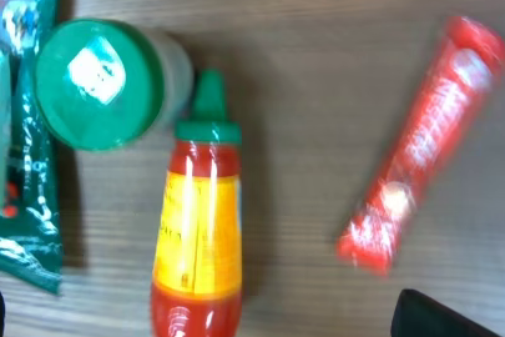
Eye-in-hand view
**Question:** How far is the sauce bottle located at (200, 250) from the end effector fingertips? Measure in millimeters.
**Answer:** About 139 mm straight-line.

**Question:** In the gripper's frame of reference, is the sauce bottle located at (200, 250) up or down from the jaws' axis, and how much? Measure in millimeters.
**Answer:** Go 73 mm down.

